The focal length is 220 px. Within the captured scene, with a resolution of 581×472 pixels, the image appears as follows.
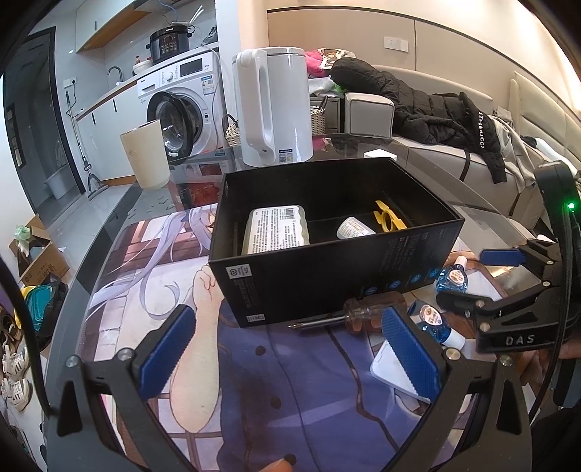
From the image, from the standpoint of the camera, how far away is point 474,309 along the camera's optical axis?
0.113 metres

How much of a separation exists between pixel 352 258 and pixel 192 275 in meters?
0.153

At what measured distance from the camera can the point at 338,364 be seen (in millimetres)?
133

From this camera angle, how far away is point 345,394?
4.56 inches

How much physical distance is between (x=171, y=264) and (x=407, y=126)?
0.995 metres

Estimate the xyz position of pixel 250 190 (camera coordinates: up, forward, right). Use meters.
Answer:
(0.049, 0.210, -0.037)

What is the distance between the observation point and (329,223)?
0.243 metres

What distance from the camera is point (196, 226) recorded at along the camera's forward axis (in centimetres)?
26.3

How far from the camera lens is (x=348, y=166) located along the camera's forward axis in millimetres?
211

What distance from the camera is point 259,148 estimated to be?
0.340m

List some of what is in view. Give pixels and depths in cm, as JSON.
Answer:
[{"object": "labelled case", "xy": [275, 228], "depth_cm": 18.6}, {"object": "printed mat", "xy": [152, 290], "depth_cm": 18.8}, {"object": "yellow clip", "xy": [386, 215], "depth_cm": 21.9}, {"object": "screwdriver", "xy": [348, 316], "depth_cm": 13.9}, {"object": "black box", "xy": [326, 275], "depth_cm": 13.3}, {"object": "small white bottle", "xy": [354, 228], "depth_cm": 20.5}]

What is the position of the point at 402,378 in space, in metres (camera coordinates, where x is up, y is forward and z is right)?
(-0.089, 0.112, 0.074)

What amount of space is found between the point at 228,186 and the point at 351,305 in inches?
5.79

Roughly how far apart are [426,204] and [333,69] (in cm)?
105.4

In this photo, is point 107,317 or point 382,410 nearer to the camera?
point 382,410

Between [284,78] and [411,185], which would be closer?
[411,185]

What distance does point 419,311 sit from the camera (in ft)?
0.443

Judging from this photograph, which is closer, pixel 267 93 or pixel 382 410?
pixel 382 410
